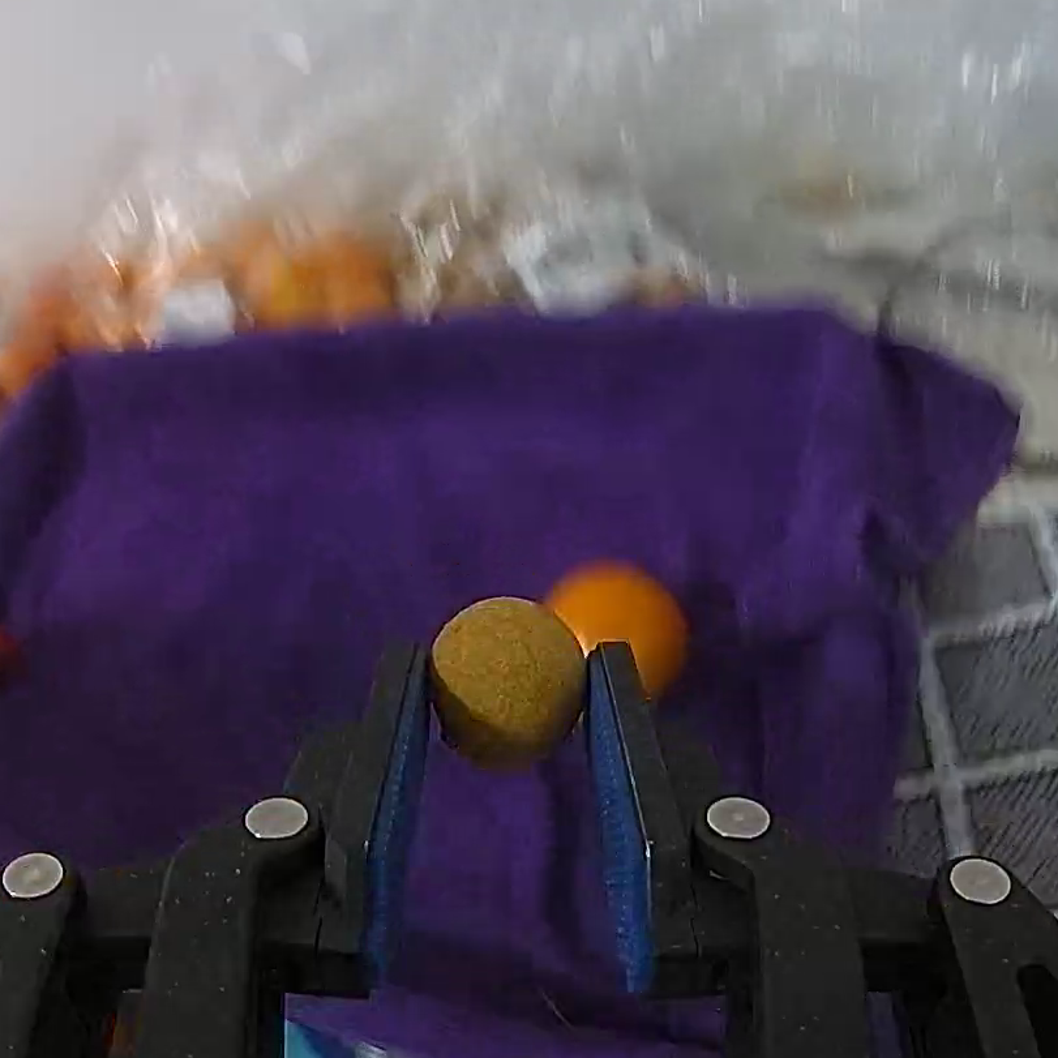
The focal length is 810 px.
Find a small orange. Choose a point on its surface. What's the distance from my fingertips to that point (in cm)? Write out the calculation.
Where the fingertips would meet: at (512, 684), depth ≈ 12.9 cm
Small orange: at (622, 617), depth ≈ 17.1 cm
Ahead = object depth − fingertip depth = 17.1 − 12.9 = 4.2 cm
Right of the fingertips ≈ 2.4 cm
Down from the fingertips ≈ -0.3 cm
Distance = √(ahead² + right² + down²) = √(4.2² + 2.4² + (-0.3)²) = 4.8 cm
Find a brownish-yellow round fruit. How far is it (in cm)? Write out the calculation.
Pixel: (508, 682)
Edge pixels: (496, 597), (524, 769)
Apparent size = √((524 − 496)² + (769 − 597)²) = 174 px
Actual size ≈ 2.5 cm
Depth = focal length × actual size ÷ apparent size = 810 × 2.5 ÷ 174 = 11.6 cm
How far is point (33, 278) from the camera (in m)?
0.383
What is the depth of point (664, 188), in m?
0.275
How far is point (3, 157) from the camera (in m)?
0.408
